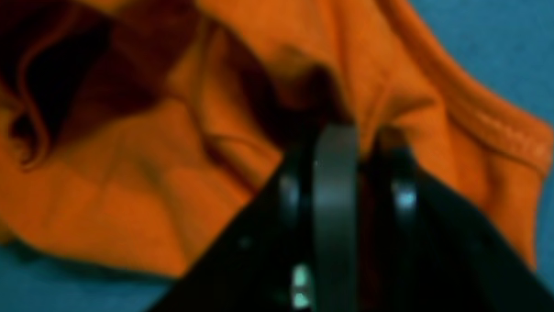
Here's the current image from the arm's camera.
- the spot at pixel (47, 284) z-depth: 7.3 in.
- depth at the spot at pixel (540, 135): 4.3 in.
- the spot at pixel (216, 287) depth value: 2.9 in.
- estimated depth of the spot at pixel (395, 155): 3.7 in.
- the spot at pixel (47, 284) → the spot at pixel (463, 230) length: 6.2 in.
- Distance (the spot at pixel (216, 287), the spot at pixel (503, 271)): 1.6 in.
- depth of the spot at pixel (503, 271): 2.7 in.
